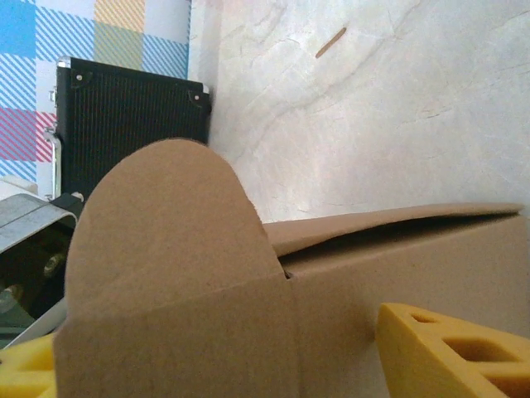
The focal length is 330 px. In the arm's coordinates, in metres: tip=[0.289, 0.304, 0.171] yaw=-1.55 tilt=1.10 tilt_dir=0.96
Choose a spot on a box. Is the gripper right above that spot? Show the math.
Box: at (195, 300)
Going straight down, the gripper lands at: (511, 275)
Offset right in the picture ≈ 0.018 m (as if seen from straight overhead; perspective puts the point's pixel left of the landing spot)
Offset up in the picture ≈ 0.014 m (as if seen from straight overhead; perspective puts the point's pixel below the landing spot)
Picture right, in the arm's axes = (cos(yaw), sin(yaw)) = (cos(-1.55), sin(-1.55)) = (0.021, -1.000)
Picture up, in the arm's axes = (-sin(yaw), cos(yaw)) = (1.000, 0.021)
Move = offset right × picture right + offset up × picture up = 0.018 × (0.021, -1.000) + 0.014 × (1.000, 0.021) = (0.014, -0.018) m
Target = tip + move = (0.289, 0.304) + (0.014, -0.018) = (0.303, 0.286) m
Distance to move = √(0.014² + (-0.018)²) = 0.023 m
Lined up (within 0.02 m)? 0.023 ≥ 0.02, so no
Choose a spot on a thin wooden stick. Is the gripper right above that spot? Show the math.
Thin wooden stick: at (337, 36)
Going straight down, the gripper lands at: (511, 275)
Offset right in the picture ≈ -0.115 m
Offset up in the picture ≈ 0.197 m
Picture right, in the arm's axes = (cos(yaw), sin(yaw)) = (cos(-1.55), sin(-1.55)) = (0.021, -1.000)
Picture up, in the arm's axes = (-sin(yaw), cos(yaw)) = (1.000, 0.021)
Move = offset right × picture right + offset up × picture up = -0.115 × (0.021, -1.000) + 0.197 × (1.000, 0.021) = (0.195, 0.119) m
Target = tip + move = (0.289, 0.304) + (0.195, 0.119) = (0.484, 0.423) m
Distance to move = √(0.195² + 0.119²) = 0.228 m
Lined up (within 0.02 m)? 0.228 ≥ 0.02, so no
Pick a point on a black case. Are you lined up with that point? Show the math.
Black case: at (114, 109)
Going straight down, the gripper lands at: (511, 275)
Offset right in the picture ≈ -0.388 m
Offset up in the picture ≈ 0.194 m
Picture right, in the arm's axes = (cos(yaw), sin(yaw)) = (cos(-1.55), sin(-1.55)) = (0.021, -1.000)
Picture up, in the arm's axes = (-sin(yaw), cos(yaw)) = (1.000, 0.021)
Move = offset right × picture right + offset up × picture up = -0.388 × (0.021, -1.000) + 0.194 × (1.000, 0.021) = (0.186, 0.392) m
Target = tip + move = (0.289, 0.304) + (0.186, 0.392) = (0.475, 0.696) m
Distance to move = √(0.186² + 0.392²) = 0.434 m
Lined up (within 0.02 m)? 0.434 ≥ 0.02, so no
